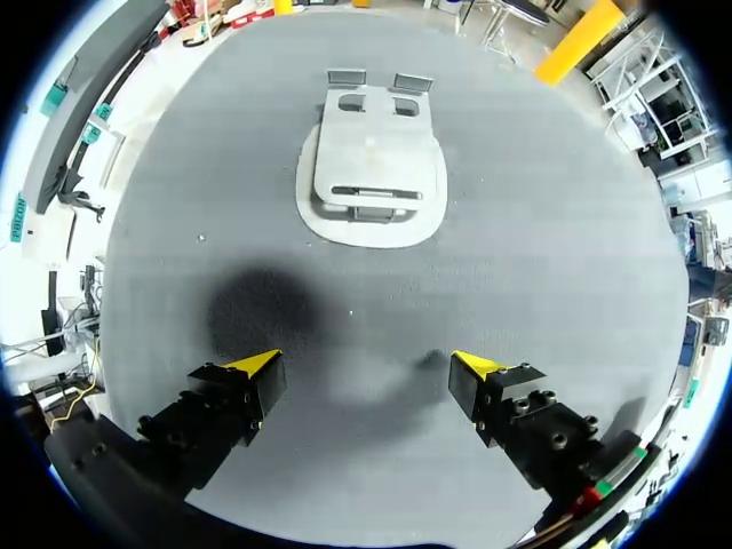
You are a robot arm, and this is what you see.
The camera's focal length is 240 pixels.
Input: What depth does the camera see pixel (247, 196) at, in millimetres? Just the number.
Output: 120
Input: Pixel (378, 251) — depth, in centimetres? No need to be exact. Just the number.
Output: 12
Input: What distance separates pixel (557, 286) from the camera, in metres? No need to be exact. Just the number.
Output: 0.13
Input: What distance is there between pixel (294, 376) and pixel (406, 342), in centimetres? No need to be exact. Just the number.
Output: 6
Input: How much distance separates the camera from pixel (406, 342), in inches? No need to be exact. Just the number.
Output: 5
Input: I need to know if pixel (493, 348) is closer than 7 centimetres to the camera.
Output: no
